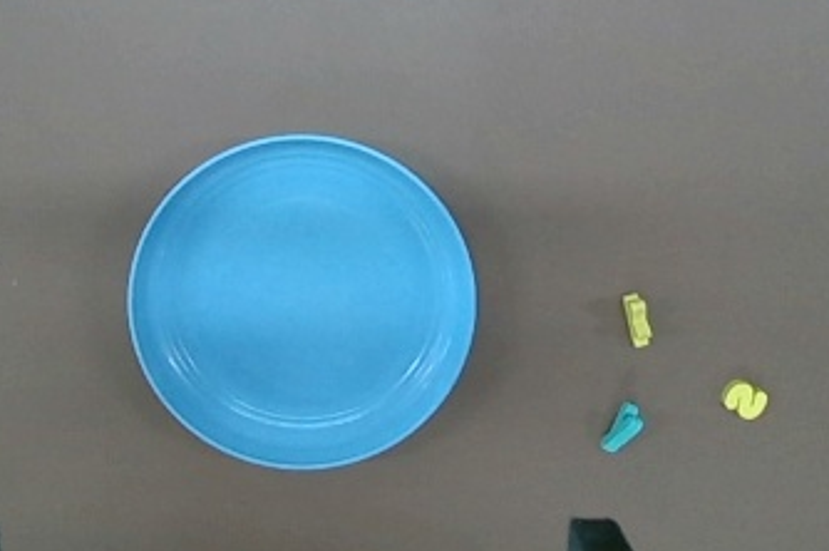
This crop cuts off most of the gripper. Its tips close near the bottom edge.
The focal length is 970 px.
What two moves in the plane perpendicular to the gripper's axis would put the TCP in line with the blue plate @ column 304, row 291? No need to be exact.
Go 0.02 meters left and 0.04 meters down.
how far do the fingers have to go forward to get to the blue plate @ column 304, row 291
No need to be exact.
Around 0.40 meters forward.
